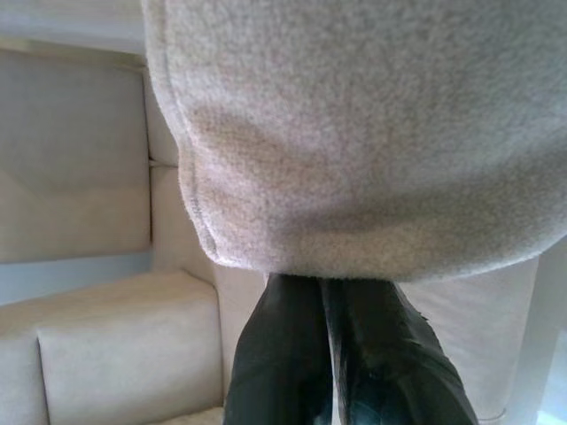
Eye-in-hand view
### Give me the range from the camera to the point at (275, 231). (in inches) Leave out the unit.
2.6

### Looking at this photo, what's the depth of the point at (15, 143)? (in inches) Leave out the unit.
32.9

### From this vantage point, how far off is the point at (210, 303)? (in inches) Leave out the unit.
33.6

